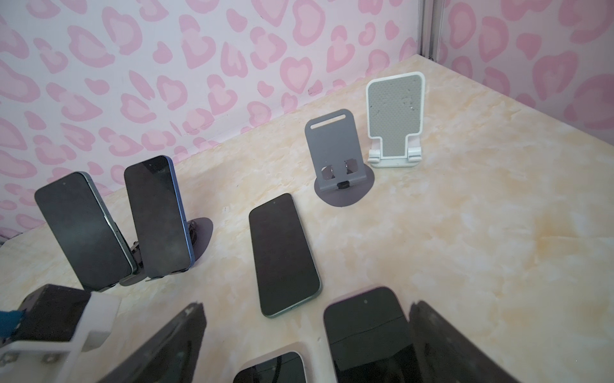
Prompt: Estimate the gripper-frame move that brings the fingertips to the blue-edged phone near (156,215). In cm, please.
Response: Move the gripper 20 cm left, 7 cm down and 18 cm forward.

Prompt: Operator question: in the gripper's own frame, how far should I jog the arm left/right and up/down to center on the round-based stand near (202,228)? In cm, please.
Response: Shift 16 cm left and 12 cm down.

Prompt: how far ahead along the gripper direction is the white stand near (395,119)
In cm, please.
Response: 22 cm or so.

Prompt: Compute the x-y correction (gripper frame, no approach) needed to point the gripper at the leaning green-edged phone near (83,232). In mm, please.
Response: Go 289 mm left and 84 mm down.

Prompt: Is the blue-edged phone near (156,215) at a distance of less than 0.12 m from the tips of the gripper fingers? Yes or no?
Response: No

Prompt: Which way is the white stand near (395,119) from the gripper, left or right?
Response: Easy: right.

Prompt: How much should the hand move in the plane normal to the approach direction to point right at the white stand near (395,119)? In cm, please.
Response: The sideways and vertical offset from the gripper's axis to the white stand near (395,119) is 12 cm right and 4 cm up.

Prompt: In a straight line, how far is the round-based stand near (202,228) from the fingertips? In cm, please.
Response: Around 30 cm to the round-based stand near (202,228).

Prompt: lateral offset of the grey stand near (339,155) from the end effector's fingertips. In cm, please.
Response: Looks like 4 cm right.

